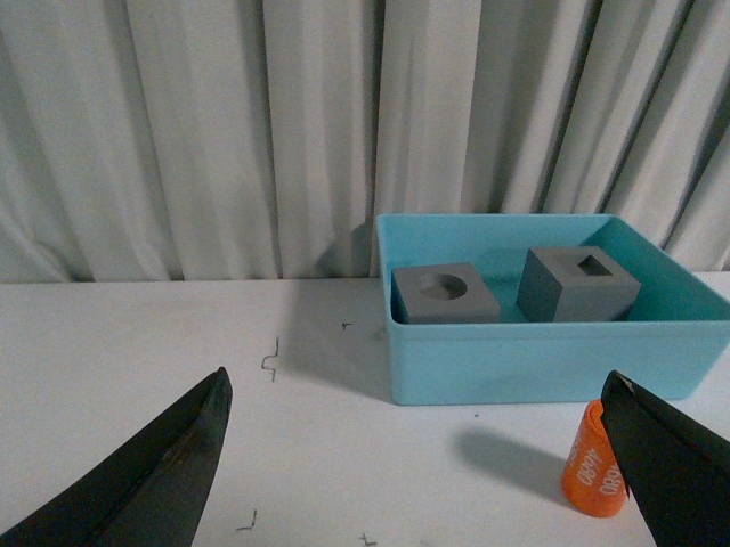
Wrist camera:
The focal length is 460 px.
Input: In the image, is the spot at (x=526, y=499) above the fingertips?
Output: No.
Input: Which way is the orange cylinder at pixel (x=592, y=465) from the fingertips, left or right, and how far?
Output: It's 0.154 meters to the right.
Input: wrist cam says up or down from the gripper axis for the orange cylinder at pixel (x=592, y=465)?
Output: Down, in its own frame.
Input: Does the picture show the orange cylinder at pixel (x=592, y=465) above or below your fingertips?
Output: In the picture, the orange cylinder at pixel (x=592, y=465) is below the fingertips.
